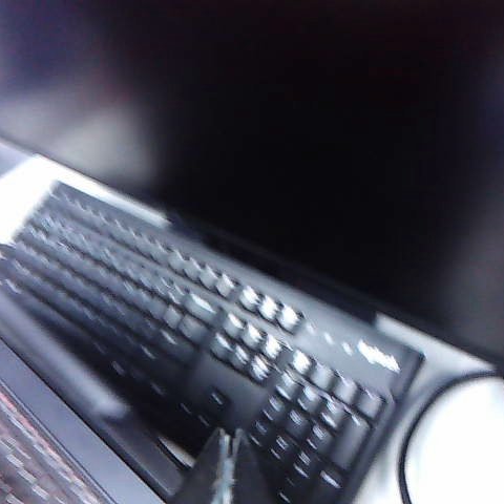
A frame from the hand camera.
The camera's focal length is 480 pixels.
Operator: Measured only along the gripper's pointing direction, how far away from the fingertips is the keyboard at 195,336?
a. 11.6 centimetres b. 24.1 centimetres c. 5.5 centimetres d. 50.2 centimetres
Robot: b.
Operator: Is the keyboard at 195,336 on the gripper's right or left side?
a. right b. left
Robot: b.
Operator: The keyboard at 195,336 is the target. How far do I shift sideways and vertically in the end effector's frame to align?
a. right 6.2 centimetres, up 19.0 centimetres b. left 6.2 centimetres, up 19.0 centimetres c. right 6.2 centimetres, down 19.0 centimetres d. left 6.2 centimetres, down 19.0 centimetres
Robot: d.
